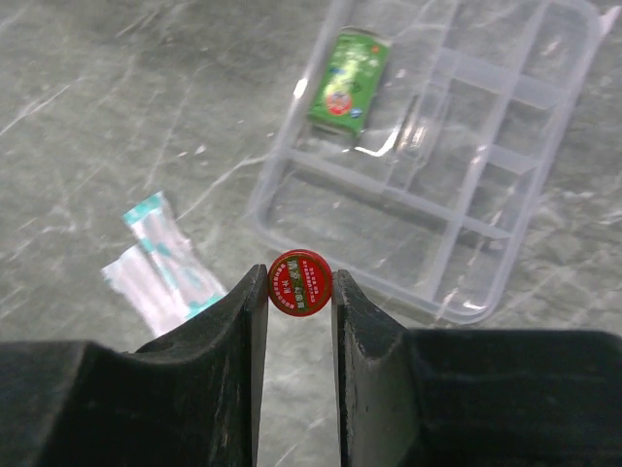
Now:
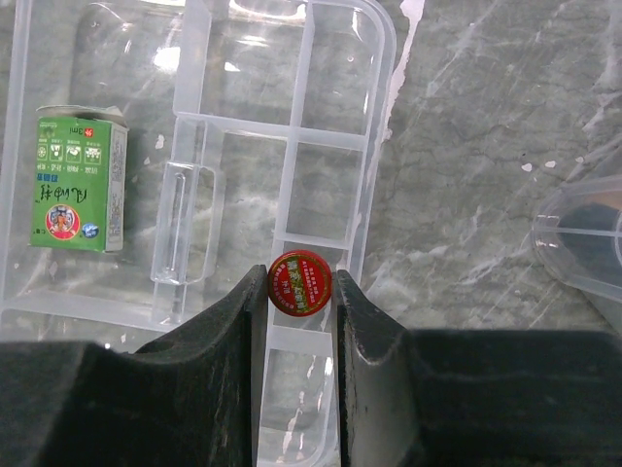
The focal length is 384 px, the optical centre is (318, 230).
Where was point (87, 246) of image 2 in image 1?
[351, 123]
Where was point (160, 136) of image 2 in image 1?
[402, 70]
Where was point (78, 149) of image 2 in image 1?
[365, 58]
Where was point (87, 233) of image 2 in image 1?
[353, 114]
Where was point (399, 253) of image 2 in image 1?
[557, 190]
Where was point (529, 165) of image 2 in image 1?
out of view
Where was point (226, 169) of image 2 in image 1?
[448, 102]
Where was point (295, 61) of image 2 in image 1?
[512, 42]
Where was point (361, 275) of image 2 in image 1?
[525, 199]
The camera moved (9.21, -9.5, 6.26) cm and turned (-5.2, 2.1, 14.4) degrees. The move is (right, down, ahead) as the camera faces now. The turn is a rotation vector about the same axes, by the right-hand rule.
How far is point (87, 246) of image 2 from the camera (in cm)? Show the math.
In image 1: (351, 123)
Lens distortion: small
With the camera's turn undone = (351, 123) rotated by (5.2, -2.1, -14.4) degrees = (305, 82)
Shift in x = 305 - 87 = 218 px
Pixels from centre = 305 - 318 = -13 px
Depth = (focal length * move right - pixels from centre * move ahead) / shift = (384 * 9.21 - (-13) * 6.26) / 218 = (3536.64 - (-81.38)) / 218 = 3618.02 / 218 = 16.6 cm
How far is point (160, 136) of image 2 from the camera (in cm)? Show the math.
In image 1: (402, 70)
Lens distortion: small
With the camera's turn undone = (402, 70) rotated by (5.2, -2.1, -14.4) degrees = (343, 14)
Shift in x = 343 - 160 = 183 px
Pixels from centre = 343 - 318 = 25 px
Depth = (focal length * move right - pixels from centre * move ahead) / shift = (384 * 9.21 - 25 * 6.26) / 183 = (3536.64 - 156.5) / 183 = 3380.14 / 183 = 18.5 cm
